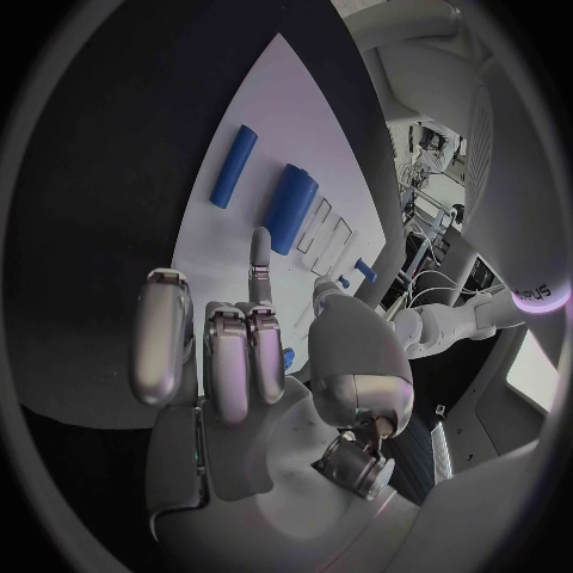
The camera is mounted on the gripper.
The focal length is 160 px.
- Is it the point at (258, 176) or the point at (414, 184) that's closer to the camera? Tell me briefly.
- That would be the point at (258, 176).
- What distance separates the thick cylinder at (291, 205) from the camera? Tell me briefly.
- The thick cylinder at (291, 205) sits about 123 millimeters away.
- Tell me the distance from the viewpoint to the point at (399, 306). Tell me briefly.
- Somewhere near 1273 millimeters.
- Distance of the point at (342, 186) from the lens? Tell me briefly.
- The camera is 178 millimeters from the point at (342, 186).
